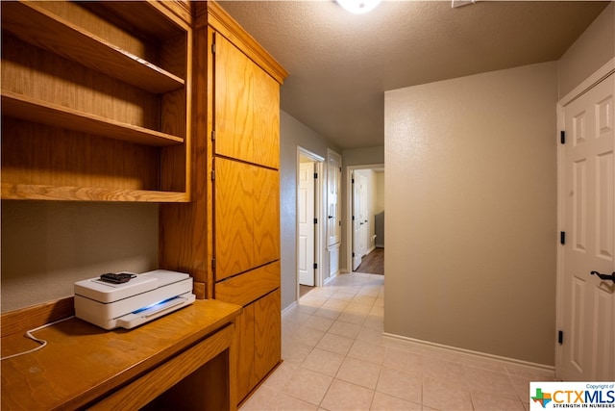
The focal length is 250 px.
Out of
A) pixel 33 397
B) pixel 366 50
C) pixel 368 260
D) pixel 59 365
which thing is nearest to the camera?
pixel 33 397

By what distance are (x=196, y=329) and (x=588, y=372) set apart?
2.30 m

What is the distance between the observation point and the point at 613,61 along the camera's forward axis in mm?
1312

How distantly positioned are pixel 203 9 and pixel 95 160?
101cm

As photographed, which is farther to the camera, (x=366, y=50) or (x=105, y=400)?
(x=366, y=50)

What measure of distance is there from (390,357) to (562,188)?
184cm

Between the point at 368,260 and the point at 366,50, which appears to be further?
the point at 368,260

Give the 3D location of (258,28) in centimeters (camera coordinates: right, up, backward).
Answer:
(-30, 111, -155)

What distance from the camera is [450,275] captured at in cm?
213

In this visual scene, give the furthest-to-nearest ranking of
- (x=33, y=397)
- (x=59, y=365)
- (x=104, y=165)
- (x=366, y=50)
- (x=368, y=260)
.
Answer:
1. (x=368, y=260)
2. (x=366, y=50)
3. (x=104, y=165)
4. (x=59, y=365)
5. (x=33, y=397)

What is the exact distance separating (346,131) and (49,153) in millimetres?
3181

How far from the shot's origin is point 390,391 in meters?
1.71

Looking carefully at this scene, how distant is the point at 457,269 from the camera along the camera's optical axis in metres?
2.11

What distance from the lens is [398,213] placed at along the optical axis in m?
2.29

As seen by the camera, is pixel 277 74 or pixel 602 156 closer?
pixel 602 156

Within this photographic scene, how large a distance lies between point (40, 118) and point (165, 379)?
1.17 m

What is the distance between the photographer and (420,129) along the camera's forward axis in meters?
2.22

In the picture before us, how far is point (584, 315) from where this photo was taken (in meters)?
1.57

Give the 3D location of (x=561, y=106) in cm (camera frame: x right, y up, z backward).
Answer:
(185, 72, -180)

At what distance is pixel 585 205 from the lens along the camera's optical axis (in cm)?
156

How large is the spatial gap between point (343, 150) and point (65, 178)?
164 inches

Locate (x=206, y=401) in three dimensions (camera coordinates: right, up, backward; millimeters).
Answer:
(-549, -1061, -1336)

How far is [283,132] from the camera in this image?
2.92 m
